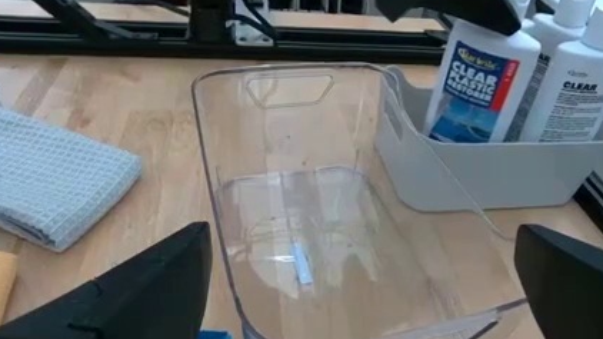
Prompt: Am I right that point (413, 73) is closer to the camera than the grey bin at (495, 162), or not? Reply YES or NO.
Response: NO

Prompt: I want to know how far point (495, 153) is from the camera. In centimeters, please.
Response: Approximately 38.1 centimeters.

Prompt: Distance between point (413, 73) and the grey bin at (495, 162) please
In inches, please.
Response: Around 11.2 inches, point to point.

